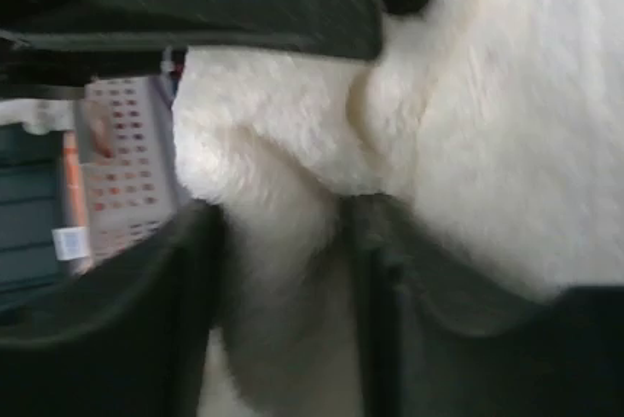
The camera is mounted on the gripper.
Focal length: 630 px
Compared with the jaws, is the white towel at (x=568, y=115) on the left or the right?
Right.
